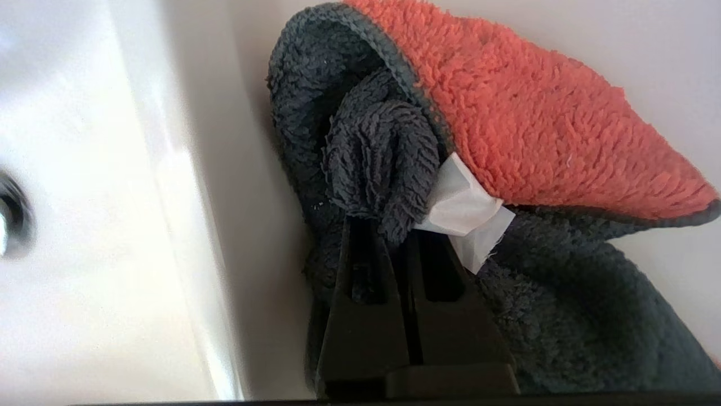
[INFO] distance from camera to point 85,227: 27.8 cm
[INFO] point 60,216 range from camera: 28.5 cm
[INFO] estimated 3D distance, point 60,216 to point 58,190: 2.1 cm
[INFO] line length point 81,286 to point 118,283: 4.2 cm
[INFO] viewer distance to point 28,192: 28.9 cm
